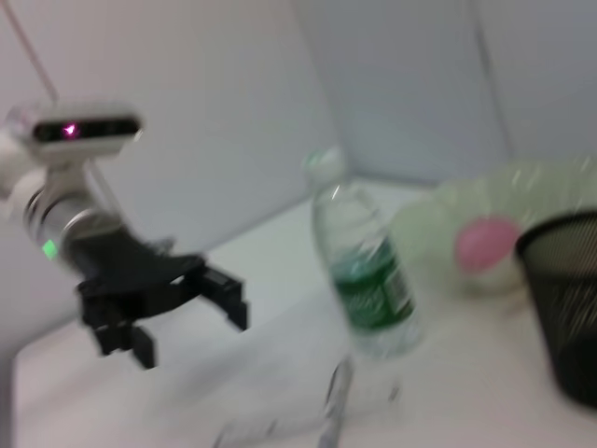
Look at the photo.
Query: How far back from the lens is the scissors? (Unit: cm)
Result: Not in view.
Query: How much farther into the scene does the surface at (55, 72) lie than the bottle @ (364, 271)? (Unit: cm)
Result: 33.2
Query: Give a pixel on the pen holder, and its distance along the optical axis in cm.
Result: (564, 299), 31.0 centimetres
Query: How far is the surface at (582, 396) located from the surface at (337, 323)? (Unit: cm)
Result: 24.9
